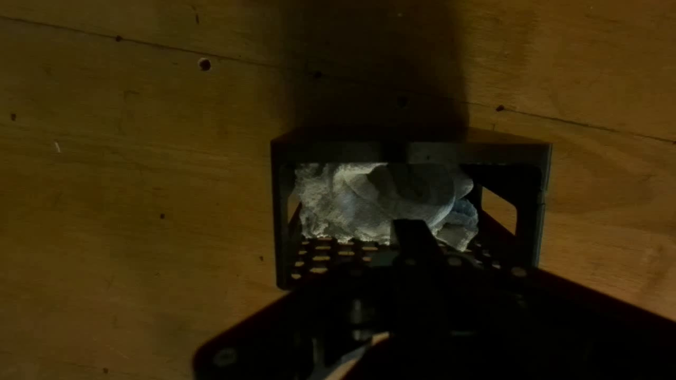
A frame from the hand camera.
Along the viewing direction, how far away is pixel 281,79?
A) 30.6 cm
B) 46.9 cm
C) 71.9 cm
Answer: A
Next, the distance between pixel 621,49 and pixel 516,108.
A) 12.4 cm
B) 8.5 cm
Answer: B
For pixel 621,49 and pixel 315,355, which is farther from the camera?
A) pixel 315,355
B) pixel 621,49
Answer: B
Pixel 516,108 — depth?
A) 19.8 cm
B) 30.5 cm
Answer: B
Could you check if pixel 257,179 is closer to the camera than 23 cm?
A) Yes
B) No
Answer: B
